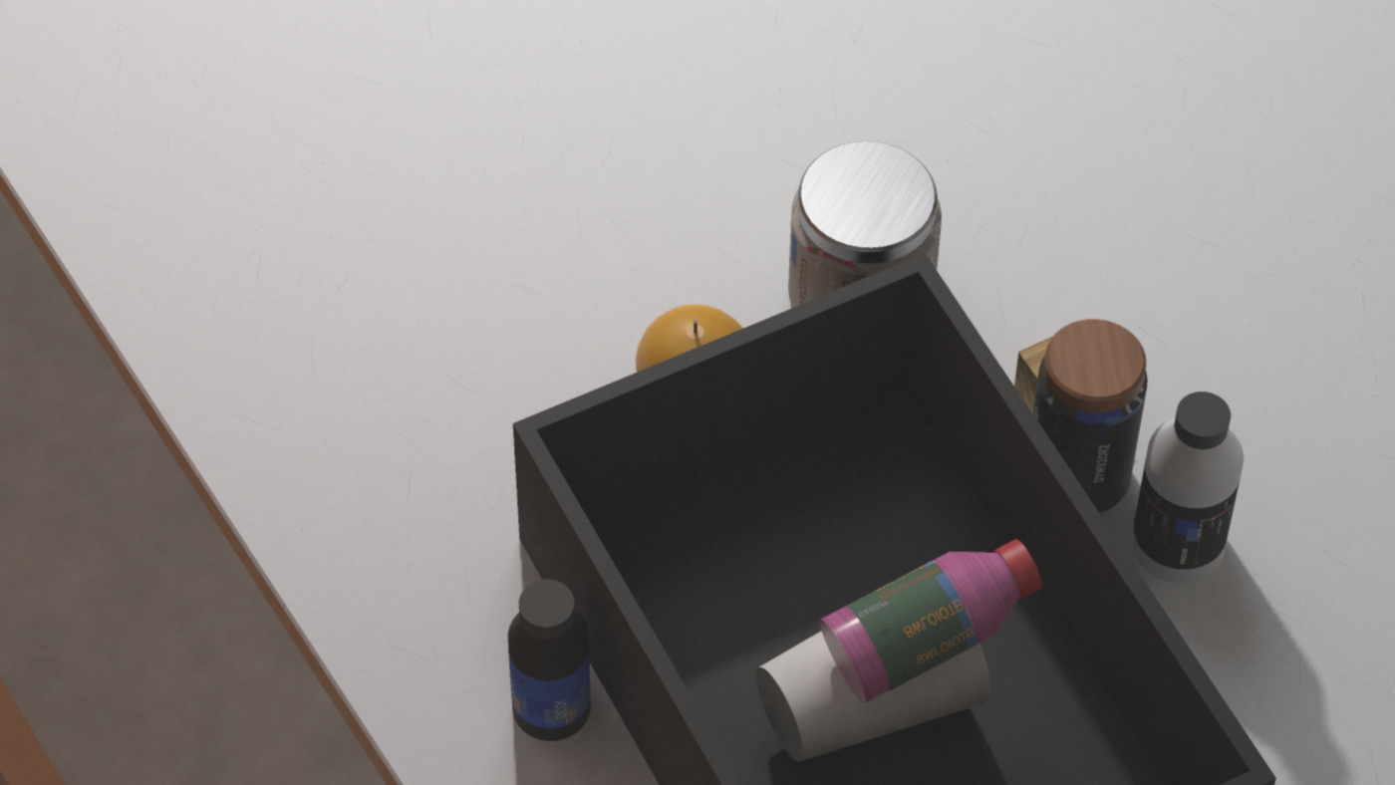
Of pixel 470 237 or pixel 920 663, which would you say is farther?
pixel 470 237

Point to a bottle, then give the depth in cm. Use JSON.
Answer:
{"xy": [1188, 491], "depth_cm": 219.7}

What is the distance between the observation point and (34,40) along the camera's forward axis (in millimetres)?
2495

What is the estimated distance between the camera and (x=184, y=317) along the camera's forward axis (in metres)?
2.38

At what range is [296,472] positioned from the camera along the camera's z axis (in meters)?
2.31

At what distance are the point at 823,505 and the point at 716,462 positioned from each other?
67 millimetres

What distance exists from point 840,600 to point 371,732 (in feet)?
0.91

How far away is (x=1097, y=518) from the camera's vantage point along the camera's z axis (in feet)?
7.07

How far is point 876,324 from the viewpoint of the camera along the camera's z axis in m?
2.27

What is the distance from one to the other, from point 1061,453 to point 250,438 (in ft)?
1.56

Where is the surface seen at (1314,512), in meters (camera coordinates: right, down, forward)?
(0.358, 0.070, 2.301)

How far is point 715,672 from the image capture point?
223.5 cm

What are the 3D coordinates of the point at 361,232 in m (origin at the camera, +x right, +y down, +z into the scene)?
(-0.205, -0.097, 2.411)

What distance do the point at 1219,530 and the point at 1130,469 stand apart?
0.233 feet

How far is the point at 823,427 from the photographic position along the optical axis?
232.9 cm

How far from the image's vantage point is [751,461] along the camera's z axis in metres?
2.31
